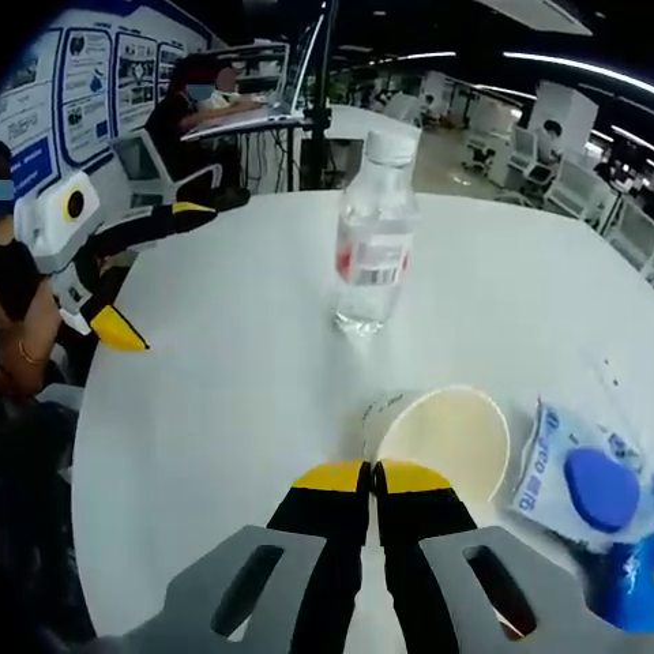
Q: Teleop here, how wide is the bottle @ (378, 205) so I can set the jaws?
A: About 5.4 centimetres, judging by the image.
